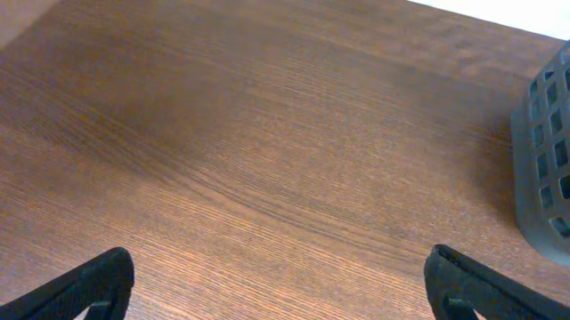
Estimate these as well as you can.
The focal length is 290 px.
### Need the closer of the point at column 306, row 275 and the point at column 419, row 33 to the camera.
point at column 306, row 275

### What's the z-distance of the point at column 289, row 162 from the camera in cm?
32.0

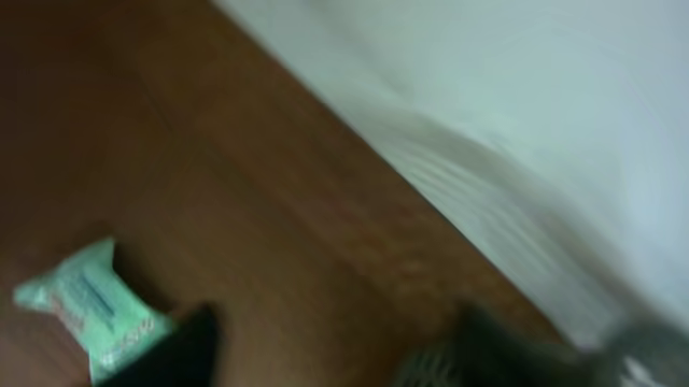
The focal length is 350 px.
### Need the closer of the point at column 334, row 151 and the point at column 259, row 301 to the camera.
point at column 259, row 301

### What's the z-distance of the point at column 379, row 52 from the camera in cm?
36.9

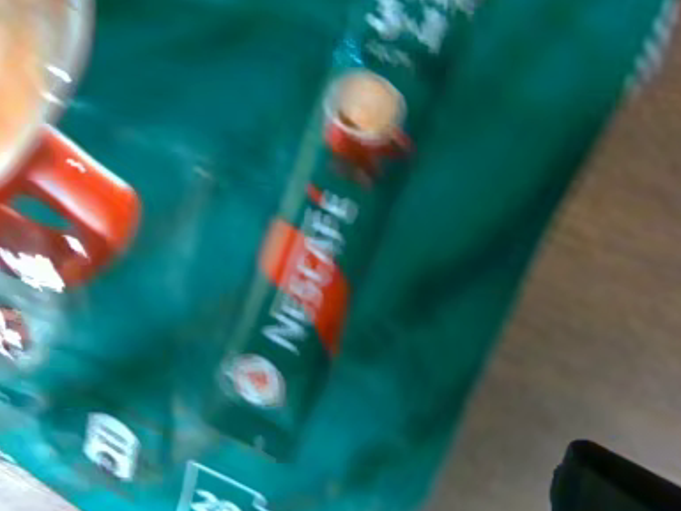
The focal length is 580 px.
### What's the z-distance of the point at column 423, row 193 from the camera in cm?
7.8

